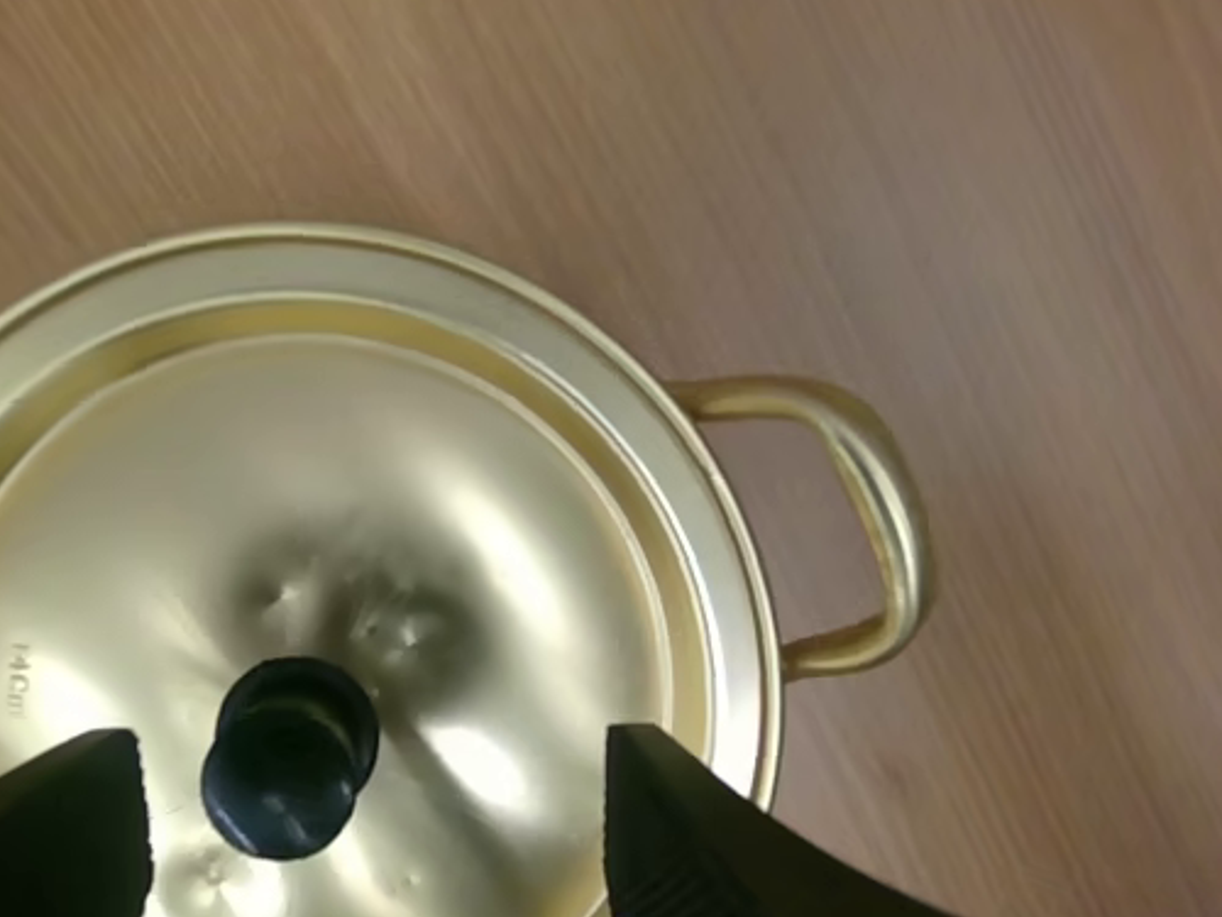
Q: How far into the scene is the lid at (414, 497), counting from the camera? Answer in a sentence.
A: From the lens, the lid at (414, 497) is about 16.5 cm away.
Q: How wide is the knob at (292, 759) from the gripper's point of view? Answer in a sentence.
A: To grasp the knob at (292, 759), the gripper must open about 2.4 cm.
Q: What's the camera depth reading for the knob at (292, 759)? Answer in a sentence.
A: The knob at (292, 759) lies at roughly 14.0 cm from the camera.
